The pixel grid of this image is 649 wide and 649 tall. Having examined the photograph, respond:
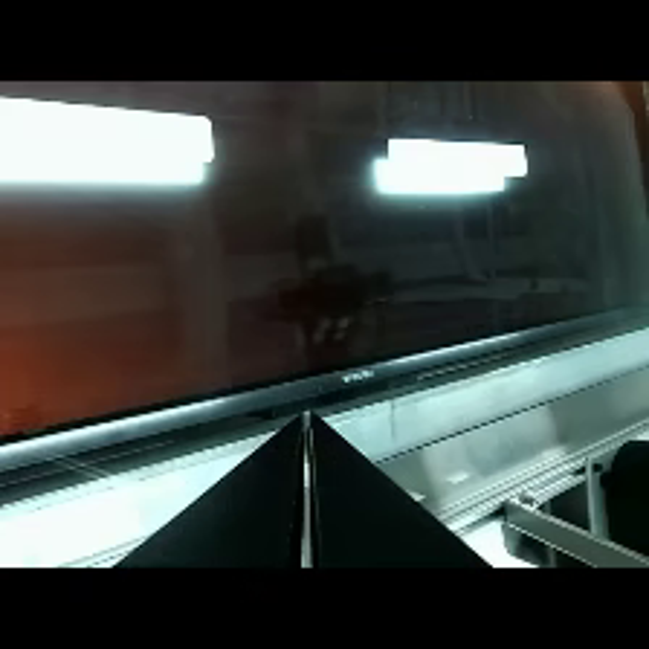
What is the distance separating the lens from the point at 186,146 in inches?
15.25

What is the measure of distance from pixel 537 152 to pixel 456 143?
0.114m

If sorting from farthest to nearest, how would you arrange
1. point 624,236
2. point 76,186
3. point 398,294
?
point 624,236, point 398,294, point 76,186

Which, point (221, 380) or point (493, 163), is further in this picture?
point (493, 163)

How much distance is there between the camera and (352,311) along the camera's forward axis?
1.564 ft

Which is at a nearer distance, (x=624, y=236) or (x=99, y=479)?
(x=99, y=479)

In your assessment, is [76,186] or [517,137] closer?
[76,186]

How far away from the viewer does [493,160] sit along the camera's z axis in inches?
22.39

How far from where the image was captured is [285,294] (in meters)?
0.439

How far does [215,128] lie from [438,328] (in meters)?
0.237

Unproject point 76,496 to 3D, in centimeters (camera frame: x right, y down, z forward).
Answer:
(-11.2, 8.0, 34.5)

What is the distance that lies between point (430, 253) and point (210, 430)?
0.226 metres

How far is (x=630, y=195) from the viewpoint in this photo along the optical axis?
0.711m

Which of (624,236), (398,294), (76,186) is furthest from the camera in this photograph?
(624,236)

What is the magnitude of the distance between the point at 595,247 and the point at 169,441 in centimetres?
48.7

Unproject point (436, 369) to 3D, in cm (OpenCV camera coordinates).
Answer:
(10.1, 2.6, 52.8)

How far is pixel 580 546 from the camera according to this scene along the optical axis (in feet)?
1.519

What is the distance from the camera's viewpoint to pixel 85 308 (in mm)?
355

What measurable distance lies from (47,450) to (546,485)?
0.407 m

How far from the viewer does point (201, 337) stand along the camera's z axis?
0.401m

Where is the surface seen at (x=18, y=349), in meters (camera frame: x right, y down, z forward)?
(-0.136, 0.007, 0.334)

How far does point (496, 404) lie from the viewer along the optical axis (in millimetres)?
556

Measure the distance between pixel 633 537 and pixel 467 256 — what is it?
0.970ft
